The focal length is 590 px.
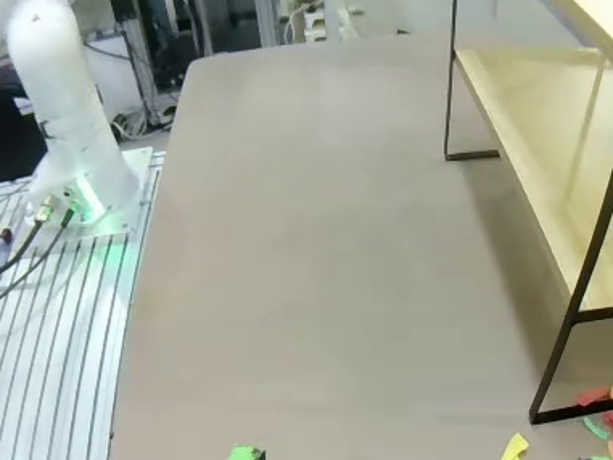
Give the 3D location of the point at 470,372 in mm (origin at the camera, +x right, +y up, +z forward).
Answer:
(149, -129, 510)

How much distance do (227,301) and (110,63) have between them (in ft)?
6.262

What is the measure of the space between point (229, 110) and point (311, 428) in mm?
624

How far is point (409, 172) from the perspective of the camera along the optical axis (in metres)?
0.744

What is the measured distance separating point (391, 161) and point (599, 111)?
0.324 meters

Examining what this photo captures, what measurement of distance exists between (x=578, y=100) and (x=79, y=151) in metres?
0.659

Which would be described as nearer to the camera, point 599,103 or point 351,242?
point 599,103

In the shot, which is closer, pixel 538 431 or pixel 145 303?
pixel 538 431

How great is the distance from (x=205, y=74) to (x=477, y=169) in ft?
2.055

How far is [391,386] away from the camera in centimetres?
52.2

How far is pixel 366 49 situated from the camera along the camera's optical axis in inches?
41.02

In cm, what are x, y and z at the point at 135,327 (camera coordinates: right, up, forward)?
(-20.2, -11.0, 66.6)

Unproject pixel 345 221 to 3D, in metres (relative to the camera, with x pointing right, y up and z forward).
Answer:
(0.046, 0.011, 0.708)

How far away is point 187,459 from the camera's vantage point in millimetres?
522

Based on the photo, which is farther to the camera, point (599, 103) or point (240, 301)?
point (240, 301)

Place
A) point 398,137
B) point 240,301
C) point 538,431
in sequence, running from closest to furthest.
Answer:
point 538,431
point 240,301
point 398,137

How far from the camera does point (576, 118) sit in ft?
1.597

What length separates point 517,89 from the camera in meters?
0.542

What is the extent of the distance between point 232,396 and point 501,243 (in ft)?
1.076

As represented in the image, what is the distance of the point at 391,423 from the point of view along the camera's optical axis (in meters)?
0.494

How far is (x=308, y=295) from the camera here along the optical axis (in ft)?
2.081

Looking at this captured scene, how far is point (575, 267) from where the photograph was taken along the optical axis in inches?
14.33

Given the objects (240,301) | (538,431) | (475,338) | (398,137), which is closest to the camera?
(538,431)
